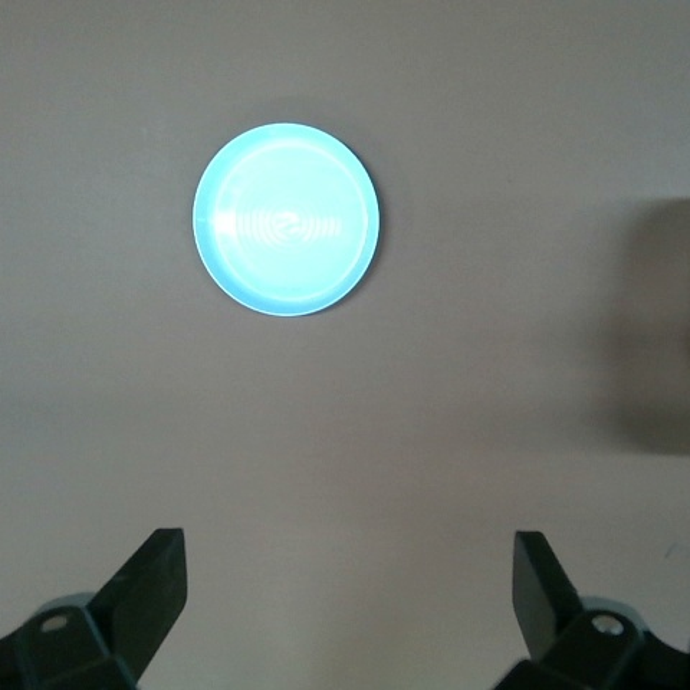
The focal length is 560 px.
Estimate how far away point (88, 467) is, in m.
0.613
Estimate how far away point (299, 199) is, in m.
0.551
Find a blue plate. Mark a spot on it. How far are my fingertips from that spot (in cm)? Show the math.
Where the fingertips would meet: pixel (349, 561), depth ≈ 16.4 cm
Blue plate: pixel (285, 201), depth ≈ 55.2 cm
Forward = object depth − fingertip depth = 55.2 − 16.4 = 38.8 cm
Right of the fingertips ≈ -8.8 cm
Down from the fingertips ≈ -21.0 cm
Distance = √(forward² + right² + down²) = √(38.8² + (-8.8)² + (-21.0)²) = 45.0 cm
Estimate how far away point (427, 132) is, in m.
0.540
